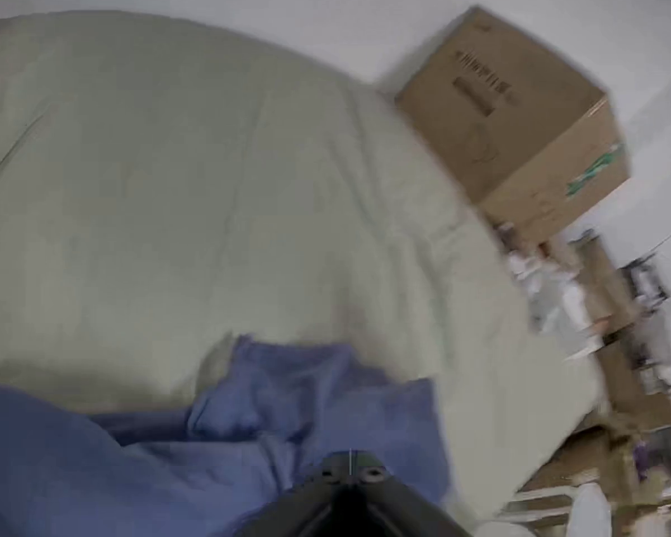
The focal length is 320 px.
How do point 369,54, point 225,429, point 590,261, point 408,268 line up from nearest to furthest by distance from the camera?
point 225,429 < point 408,268 < point 369,54 < point 590,261

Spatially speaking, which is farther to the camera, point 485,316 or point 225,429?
point 485,316

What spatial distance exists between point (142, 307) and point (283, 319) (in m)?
0.118

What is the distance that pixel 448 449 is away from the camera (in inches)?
11.07

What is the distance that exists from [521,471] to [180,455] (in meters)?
0.427

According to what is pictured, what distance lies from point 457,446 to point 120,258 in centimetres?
37.3

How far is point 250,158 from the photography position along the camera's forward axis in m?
0.385

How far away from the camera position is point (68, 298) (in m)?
0.179

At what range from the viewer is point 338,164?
0.498 metres

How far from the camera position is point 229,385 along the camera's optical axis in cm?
20.0

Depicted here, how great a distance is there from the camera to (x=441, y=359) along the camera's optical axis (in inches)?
14.06

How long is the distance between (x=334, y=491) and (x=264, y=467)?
11.8 centimetres

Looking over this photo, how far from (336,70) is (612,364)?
1592mm

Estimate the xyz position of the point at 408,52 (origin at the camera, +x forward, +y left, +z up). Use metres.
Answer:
(0.978, -0.246, 0.793)

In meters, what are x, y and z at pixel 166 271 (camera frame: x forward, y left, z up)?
(0.237, 0.137, 0.002)

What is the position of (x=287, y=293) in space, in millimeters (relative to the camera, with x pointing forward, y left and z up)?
(290, 44, -23)

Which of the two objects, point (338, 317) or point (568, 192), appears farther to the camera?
point (568, 192)

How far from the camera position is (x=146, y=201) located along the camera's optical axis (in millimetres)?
265

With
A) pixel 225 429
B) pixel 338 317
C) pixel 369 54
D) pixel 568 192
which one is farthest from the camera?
pixel 369 54

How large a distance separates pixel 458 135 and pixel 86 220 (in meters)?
0.946

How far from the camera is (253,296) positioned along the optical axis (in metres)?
0.269

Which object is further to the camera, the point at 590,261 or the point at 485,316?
the point at 590,261

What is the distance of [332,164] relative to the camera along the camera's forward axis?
487mm
